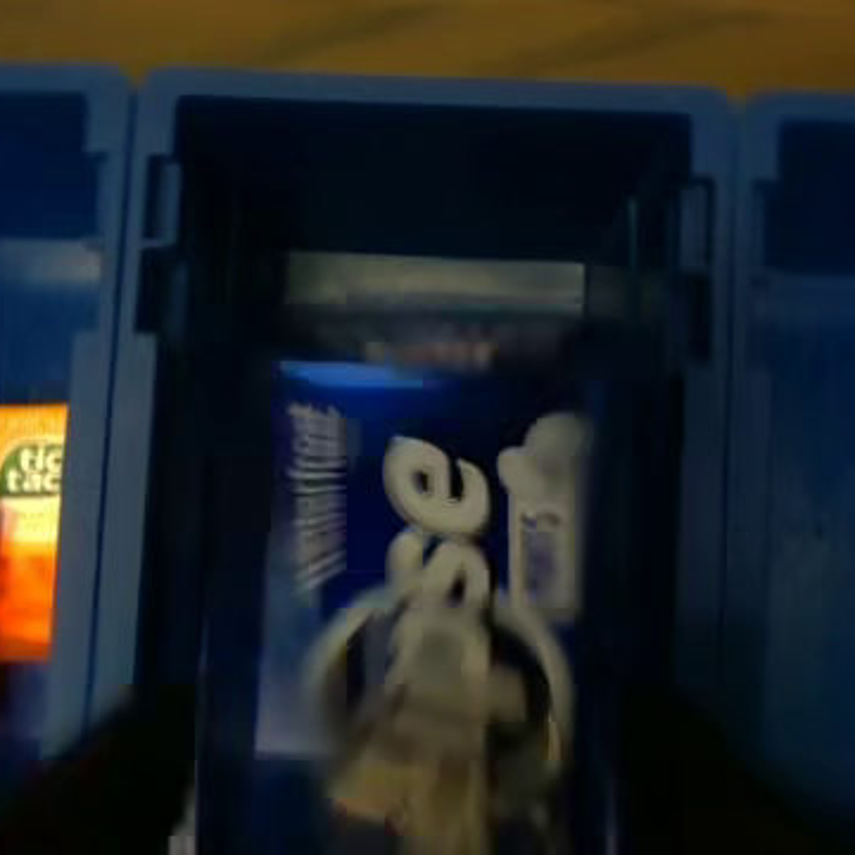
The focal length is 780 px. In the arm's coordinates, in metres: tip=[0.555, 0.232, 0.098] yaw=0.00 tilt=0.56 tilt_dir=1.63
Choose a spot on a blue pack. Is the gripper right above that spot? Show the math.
Blue pack: at (400, 632)
Spot straight below the gripper: (434, 588)
Offset right in the image ≈ -0.008 m
Offset up in the image ≈ -0.011 m
Image right, in the arm's axes = (cos(yaw), sin(yaw)) = (cos(0.00), sin(0.00)) = (1.000, 0.000)
Image up, in the arm's axes = (-sin(yaw), cos(yaw)) = (0.000, 1.000)
Move = offset right × image right + offset up × image up = -0.008 × (1.000, 0.000) + (-0.011) × (0.000, 1.000) = (-0.008, -0.011) m
New position = tip + move = (0.555, 0.232) + (-0.008, -0.011) = (0.547, 0.221) m
Length of the move = √((-0.008)² + (-0.011)²) = 0.014 m
Lined up (within 0.02 m)? 0.014 < 0.02, so yes
